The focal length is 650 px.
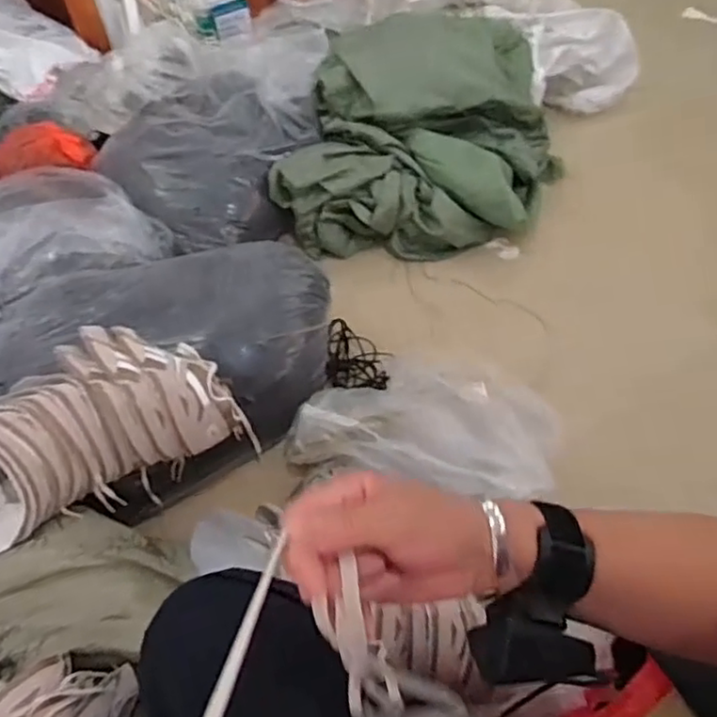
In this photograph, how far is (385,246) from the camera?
4.418 ft

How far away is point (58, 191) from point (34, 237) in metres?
0.109

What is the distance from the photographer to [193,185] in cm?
126.5

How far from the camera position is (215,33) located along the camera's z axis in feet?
6.031

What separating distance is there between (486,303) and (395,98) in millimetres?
528

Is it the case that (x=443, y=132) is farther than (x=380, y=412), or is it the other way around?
(x=443, y=132)

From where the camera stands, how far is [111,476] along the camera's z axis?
88.1cm

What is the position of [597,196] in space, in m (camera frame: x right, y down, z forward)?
(0.608, -0.413, 1.645)

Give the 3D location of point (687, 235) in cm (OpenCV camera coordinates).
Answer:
(77.3, -28.9, 151.8)

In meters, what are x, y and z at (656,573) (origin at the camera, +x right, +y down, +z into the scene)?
(0.174, 0.126, 0.377)

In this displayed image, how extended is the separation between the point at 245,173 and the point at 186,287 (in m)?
0.314

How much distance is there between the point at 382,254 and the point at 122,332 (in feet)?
1.950

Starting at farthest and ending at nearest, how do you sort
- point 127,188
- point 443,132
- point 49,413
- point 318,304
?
point 443,132
point 127,188
point 318,304
point 49,413

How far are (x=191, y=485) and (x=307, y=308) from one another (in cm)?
34.1

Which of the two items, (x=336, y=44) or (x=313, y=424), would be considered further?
(x=336, y=44)

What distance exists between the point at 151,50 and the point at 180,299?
2.935ft

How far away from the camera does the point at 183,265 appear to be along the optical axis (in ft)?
3.667

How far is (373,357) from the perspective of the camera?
1.161 meters

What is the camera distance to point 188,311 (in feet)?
3.670

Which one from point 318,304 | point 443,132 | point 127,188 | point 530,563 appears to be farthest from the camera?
point 443,132

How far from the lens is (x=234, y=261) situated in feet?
3.648

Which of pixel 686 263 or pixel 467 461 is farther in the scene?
pixel 686 263

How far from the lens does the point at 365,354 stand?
116.5 cm
